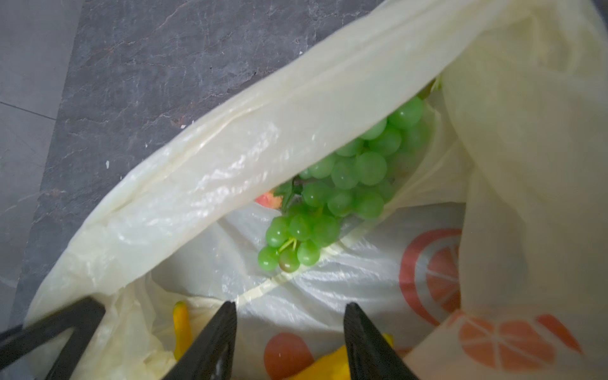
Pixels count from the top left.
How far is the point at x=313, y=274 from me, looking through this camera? 17.7 centimetres
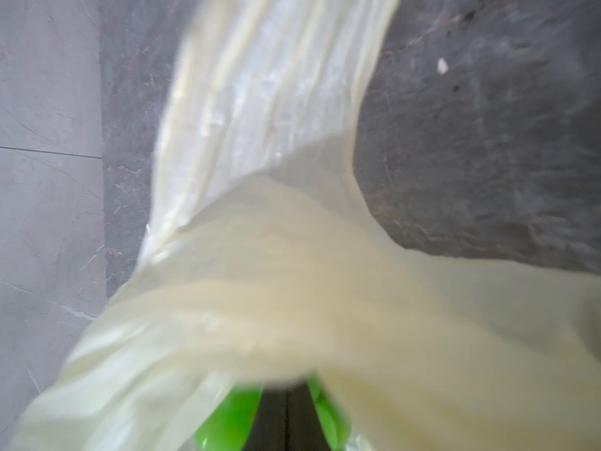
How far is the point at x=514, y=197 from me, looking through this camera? 8.2 centimetres
